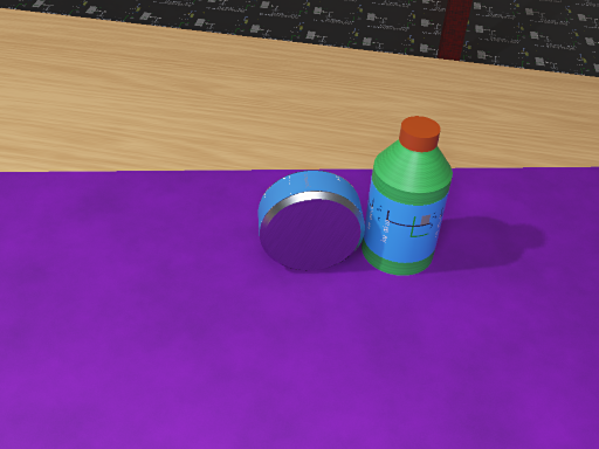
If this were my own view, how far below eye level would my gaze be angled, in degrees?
41
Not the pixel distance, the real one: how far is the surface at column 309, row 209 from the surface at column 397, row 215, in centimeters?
7
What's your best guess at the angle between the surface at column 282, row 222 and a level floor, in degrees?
90
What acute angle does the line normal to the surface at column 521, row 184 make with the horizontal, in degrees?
90
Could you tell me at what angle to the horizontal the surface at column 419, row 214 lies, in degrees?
90
